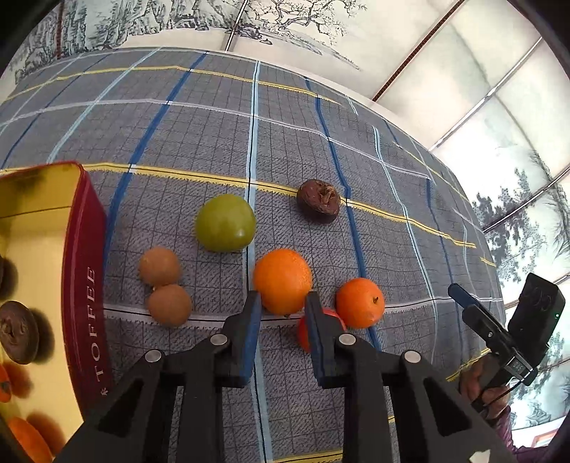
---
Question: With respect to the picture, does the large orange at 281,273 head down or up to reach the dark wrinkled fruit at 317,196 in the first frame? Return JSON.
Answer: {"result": "up"}

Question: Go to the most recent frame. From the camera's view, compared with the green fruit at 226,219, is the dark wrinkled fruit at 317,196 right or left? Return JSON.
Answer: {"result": "right"}

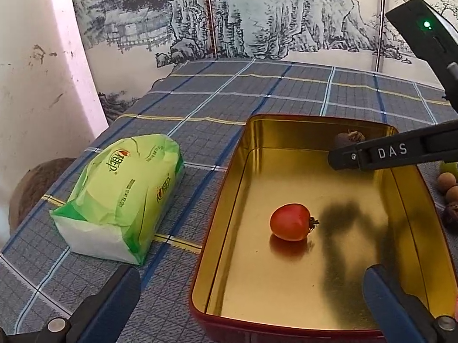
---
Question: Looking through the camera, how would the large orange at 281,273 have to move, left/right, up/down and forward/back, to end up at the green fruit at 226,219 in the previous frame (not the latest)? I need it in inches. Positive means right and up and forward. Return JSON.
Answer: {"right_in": -1.2, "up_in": 1.2, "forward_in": 0.0}

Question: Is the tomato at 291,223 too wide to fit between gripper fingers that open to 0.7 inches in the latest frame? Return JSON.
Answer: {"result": true}

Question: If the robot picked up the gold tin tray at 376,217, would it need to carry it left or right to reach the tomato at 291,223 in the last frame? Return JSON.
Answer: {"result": "left"}

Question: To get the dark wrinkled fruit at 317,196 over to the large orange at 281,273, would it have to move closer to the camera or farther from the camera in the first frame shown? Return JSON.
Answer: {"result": "closer"}

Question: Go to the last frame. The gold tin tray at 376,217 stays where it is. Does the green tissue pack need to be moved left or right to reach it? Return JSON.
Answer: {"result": "right"}

